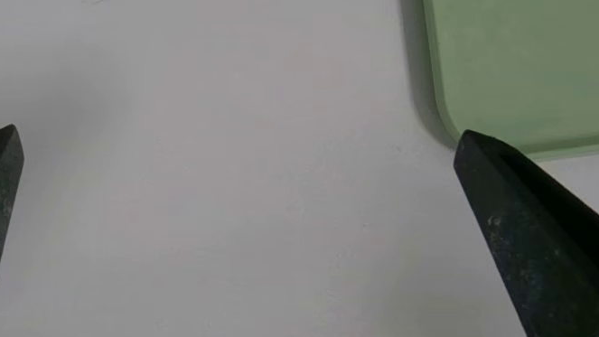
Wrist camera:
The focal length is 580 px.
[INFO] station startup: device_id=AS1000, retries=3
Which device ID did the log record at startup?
AS1000
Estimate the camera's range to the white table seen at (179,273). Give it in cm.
25.1
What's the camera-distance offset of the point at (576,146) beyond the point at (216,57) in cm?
4.8
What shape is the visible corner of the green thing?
Rounded
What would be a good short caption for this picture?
Two dark gripper fingers reach over a pale surface with a green object at the upper right.
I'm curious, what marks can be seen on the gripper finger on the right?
Small pale specks and scuffs
